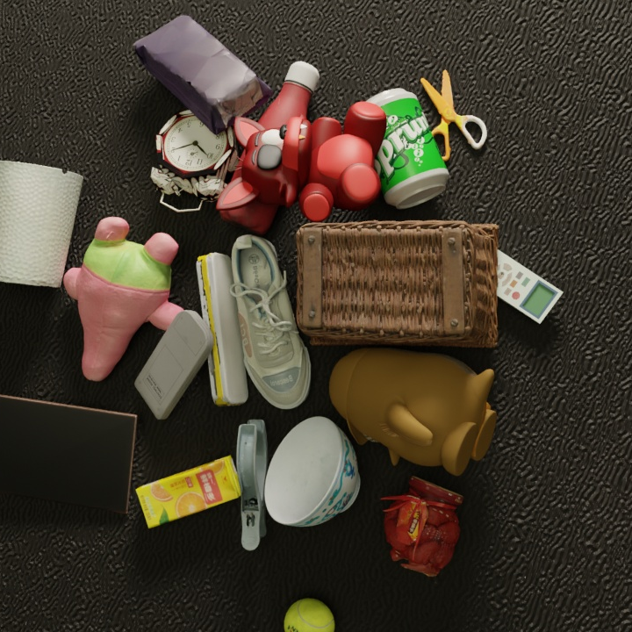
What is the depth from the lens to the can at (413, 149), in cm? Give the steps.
Edge pixels: (396, 88), (420, 204)
True size across the line of sight ~ 15.6 cm
Size in pixels = sqrt((420 - 396)**2 + (204 - 88)**2) = 118 px
Focal length ~ 810 px
Depth = focal length * true size / size in pixels = 810 * 15.6 / 118 = 107.1 cm
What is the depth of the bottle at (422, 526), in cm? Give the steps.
Edge pixels: (422, 479), (422, 574)
True size across the line of sight ~ 11.9 cm
Size in pixels = 574 - 479 = 95 px
Depth = focal length * true size / size in pixels = 810 * 11.9 / 95 = 101.5 cm
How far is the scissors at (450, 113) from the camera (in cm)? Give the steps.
Edge pixels: (446, 69), (476, 150)
True size across the line of sight ~ 11.6 cm
Size in pixels = sqrt((476 - 446)**2 + (150 - 69)**2) = 86 px
Depth = focal length * true size / size in pixels = 810 * 11.6 / 86 = 109.3 cm
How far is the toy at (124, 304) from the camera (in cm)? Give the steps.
Edge pixels: (105, 217), (105, 378)
True size across the line of sight ~ 22.4 cm
Size in pixels = 378 - 217 = 161 px
Depth = focal length * true size / size in pixels = 810 * 22.4 / 161 = 112.7 cm
